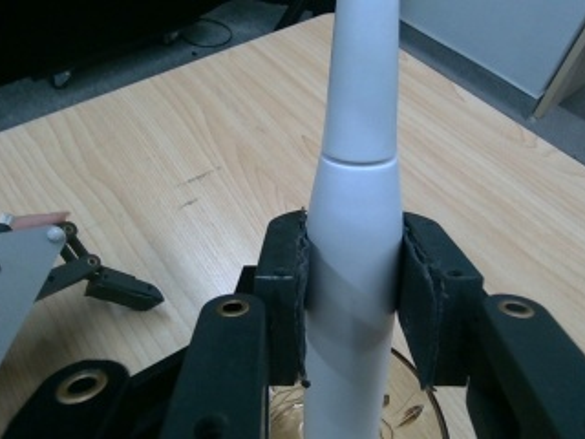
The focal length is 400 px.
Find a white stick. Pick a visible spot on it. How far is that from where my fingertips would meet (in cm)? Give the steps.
Where the fingertips would meet: at (346, 249), depth ≈ 11.2 cm
White stick: at (355, 213), depth ≈ 8.6 cm
Ahead = object depth - fingertip depth = 8.6 - 11.2 = -2.6 cm
Right of the fingertips ≈ 0.0 cm
Down from the fingertips ≈ -1.0 cm
Distance = √(ahead² + right² + down²) = √((-2.6)² + 0.0² + (-1.0)²) = 2.8 cm
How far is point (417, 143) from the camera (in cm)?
36.1
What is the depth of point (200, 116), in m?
0.368
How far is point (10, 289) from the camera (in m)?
0.138
